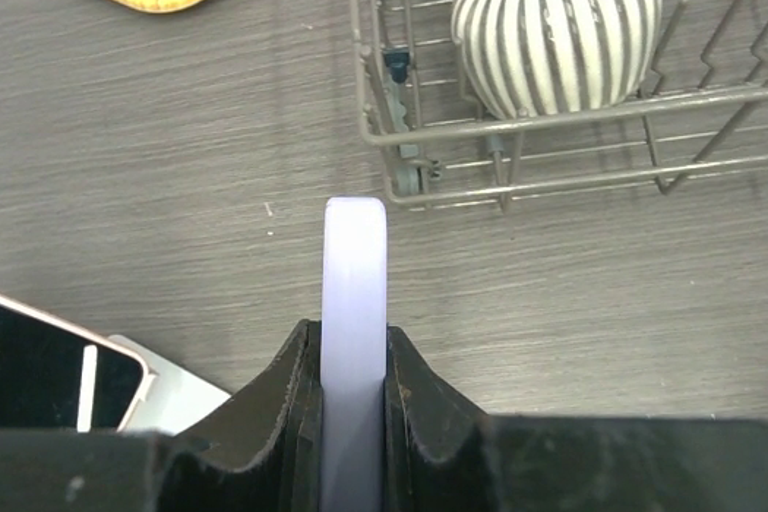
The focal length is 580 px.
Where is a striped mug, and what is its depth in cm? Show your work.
Pixel: (556, 19)
Edge pixels: (453, 27), (662, 3)
Span in the image = √((662 - 453)² + (27 - 3)²) = 210 px
True span ≈ 9.5 cm
Depth = focal length · true span / span in the image = 580 · 9.5 / 210 = 26.2 cm
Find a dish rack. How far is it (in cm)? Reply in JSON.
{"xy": [735, 92], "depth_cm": 19.8}
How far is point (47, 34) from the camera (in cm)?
46.8
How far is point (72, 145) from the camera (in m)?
0.440
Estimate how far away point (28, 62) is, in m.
0.466
